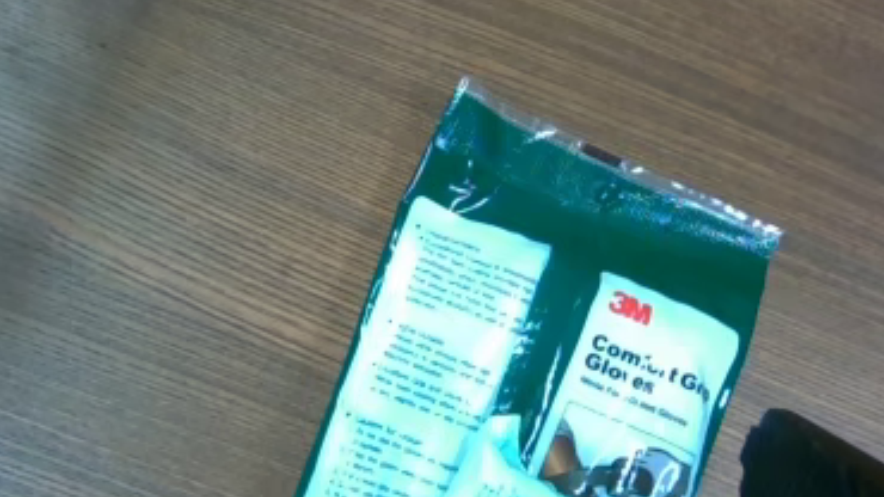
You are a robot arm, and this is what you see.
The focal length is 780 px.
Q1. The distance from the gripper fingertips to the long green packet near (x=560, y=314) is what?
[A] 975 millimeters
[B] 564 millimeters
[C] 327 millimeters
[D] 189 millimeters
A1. D

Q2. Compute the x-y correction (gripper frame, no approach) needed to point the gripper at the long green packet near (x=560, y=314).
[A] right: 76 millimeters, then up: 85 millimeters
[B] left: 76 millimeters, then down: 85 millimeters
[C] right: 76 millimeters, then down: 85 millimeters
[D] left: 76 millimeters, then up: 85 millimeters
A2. C

